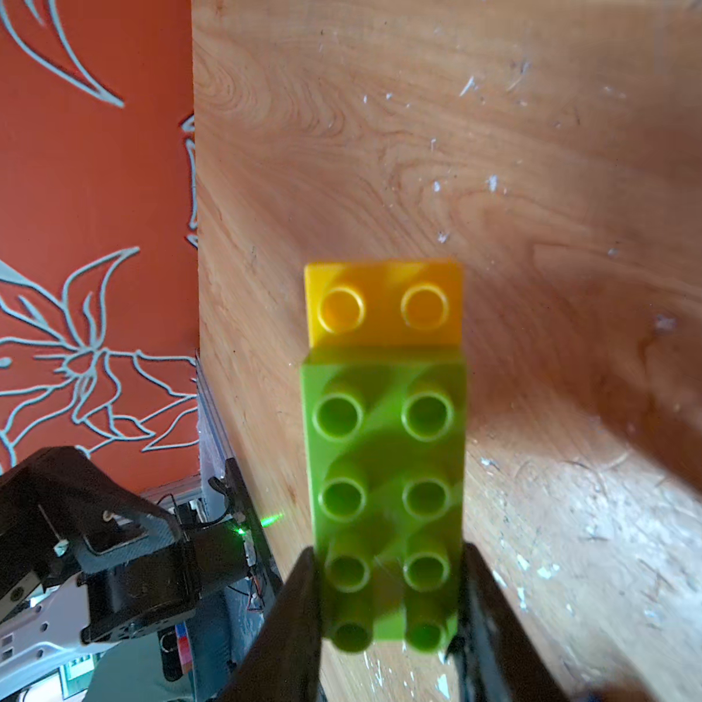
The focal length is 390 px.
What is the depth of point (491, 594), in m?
0.076
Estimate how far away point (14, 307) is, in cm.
49.4
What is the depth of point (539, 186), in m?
0.117
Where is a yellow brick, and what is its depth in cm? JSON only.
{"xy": [384, 303], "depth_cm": 7.7}
